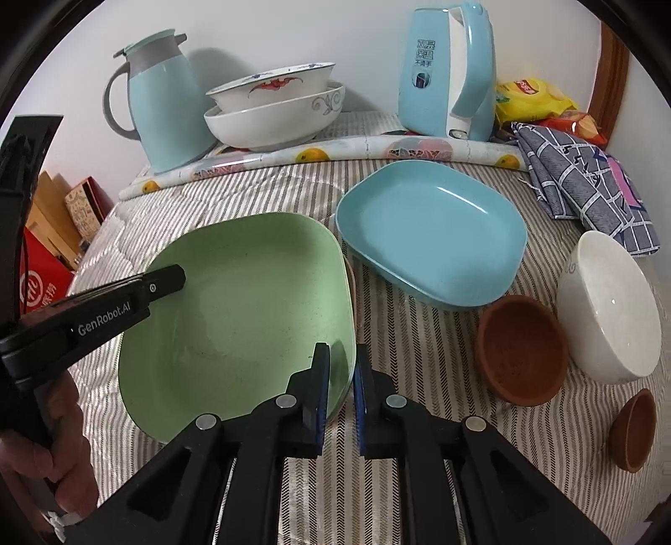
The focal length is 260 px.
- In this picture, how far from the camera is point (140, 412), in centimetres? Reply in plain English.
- From the lens, point (140, 412) is about 10.9 cm away.
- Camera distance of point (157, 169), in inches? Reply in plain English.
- The distance between the lens and point (157, 169) is 12.3 in.
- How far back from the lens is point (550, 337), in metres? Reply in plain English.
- From the lens, point (550, 337) is about 0.125 m away.
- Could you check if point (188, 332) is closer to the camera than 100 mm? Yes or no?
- no
